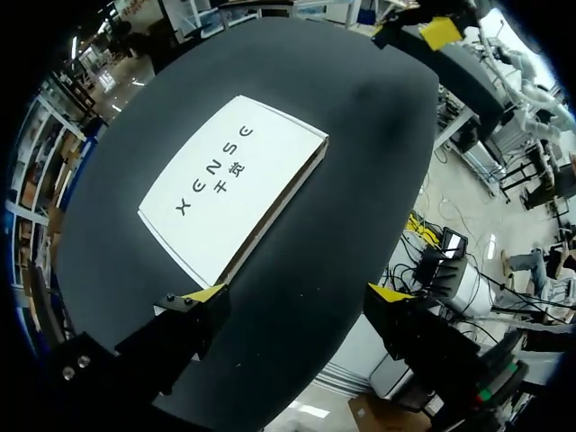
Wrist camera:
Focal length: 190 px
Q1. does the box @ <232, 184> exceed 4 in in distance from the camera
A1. Yes.

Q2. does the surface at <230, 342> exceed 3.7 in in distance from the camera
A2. Yes.

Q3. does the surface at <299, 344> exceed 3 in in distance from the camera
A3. Yes.

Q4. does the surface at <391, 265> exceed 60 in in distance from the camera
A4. No.

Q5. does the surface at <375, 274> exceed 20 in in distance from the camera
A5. No.

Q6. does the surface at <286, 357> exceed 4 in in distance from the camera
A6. Yes.

